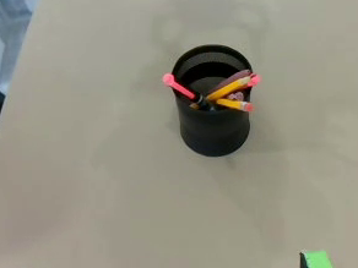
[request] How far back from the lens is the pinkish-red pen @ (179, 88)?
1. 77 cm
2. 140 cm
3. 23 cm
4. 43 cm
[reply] 4.
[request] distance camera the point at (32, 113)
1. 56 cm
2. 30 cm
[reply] 1.
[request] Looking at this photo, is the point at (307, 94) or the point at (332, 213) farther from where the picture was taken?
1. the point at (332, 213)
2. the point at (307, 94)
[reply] 2.
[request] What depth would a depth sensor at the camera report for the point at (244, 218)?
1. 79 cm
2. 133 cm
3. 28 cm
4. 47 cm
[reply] 4.
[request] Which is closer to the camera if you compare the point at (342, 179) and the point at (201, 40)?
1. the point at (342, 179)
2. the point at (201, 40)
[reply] 1.
